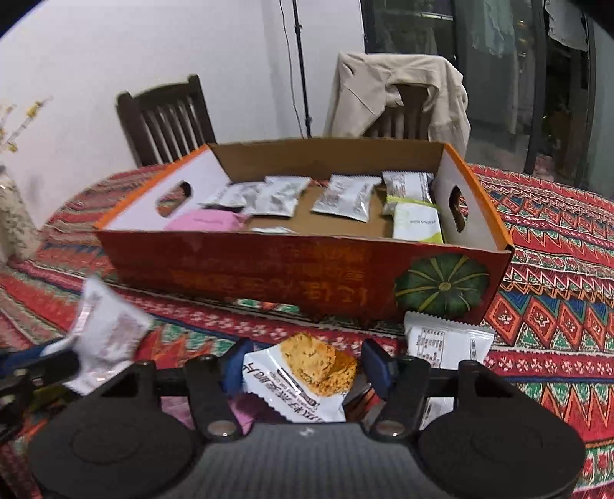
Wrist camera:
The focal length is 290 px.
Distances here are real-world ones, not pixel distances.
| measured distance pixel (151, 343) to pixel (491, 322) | 25.9 centimetres. |
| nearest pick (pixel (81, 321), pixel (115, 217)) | Pixel (81, 321). |
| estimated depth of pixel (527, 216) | 28.5 centimetres. |
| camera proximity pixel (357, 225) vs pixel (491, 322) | Pixel (491, 322). |
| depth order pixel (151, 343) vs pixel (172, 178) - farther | Pixel (172, 178). |
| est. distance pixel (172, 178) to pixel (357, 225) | 22.4 centimetres. |
